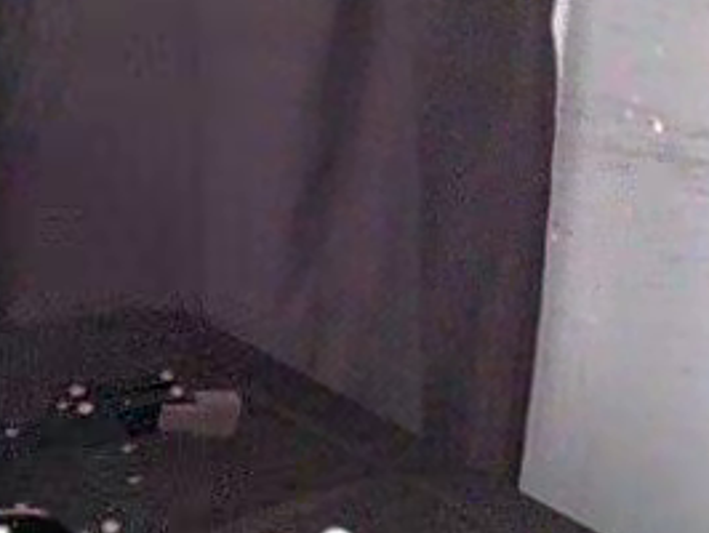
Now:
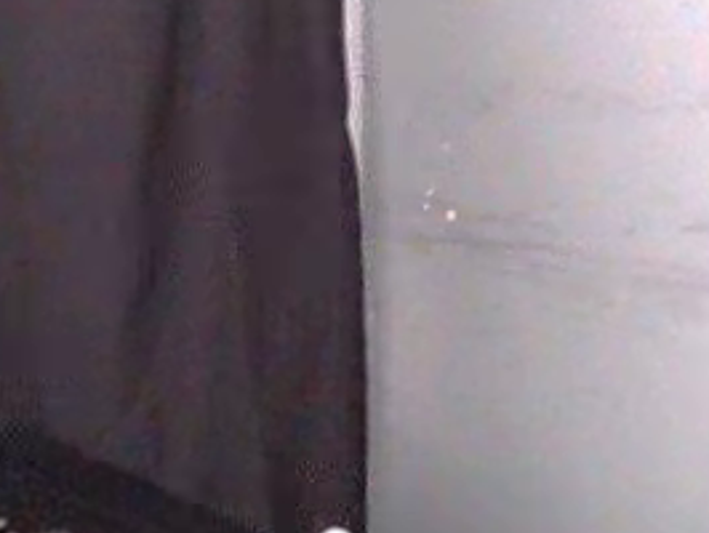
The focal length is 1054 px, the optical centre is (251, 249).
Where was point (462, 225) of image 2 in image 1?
[668, 138]
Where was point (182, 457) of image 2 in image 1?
[338, 357]
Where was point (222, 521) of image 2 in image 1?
[381, 420]
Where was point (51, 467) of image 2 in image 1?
[207, 349]
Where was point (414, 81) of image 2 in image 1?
out of view
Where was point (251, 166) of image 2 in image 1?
[442, 59]
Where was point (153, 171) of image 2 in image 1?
[337, 55]
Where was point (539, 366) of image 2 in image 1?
out of view
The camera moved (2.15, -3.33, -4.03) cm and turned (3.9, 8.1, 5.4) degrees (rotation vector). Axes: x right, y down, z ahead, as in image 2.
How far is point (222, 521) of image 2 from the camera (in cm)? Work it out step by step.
Same point in image 1: (381, 420)
Lens distortion: small
Without the rotation = (381, 420) rotated by (-3.9, -8.1, -5.4) degrees = (251, 487)
Parallax in y = 487 − 521 = -34 px
Pixels from centre = 487 − 249 = 238 px
Depth = (focal length × move down − pixels from centre × move ahead) / parallax = (1054 × (-3.33) − 238 × (-4.03)) / (-34) = (-3509.82 − (-959.14)) / (-34) = -2550.68 / (-34) = 75.0 cm
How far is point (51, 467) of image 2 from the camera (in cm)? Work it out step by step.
Same point in image 1: (207, 349)
Lens distortion: small
Without the rotation = (207, 349) rotated by (-3.9, -8.1, -5.4) degrees = (68, 435)
Parallax in y = 435 − 467 = -32 px
Pixels from centre = 435 − 249 = 186 px
Depth = (focal length × move down − pixels from centre × move ahead) / parallax = (1054 × (-3.33) − 186 × (-4.03)) / (-32) = (-3509.82 − (-749.58)) / (-32) = -2760.24 / (-32) = 86.3 cm
